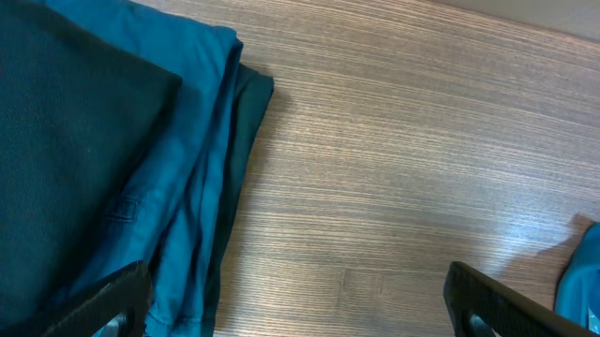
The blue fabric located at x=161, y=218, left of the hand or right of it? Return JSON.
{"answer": "left"}
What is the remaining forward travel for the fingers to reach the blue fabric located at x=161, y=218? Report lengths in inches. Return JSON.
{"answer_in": 3}
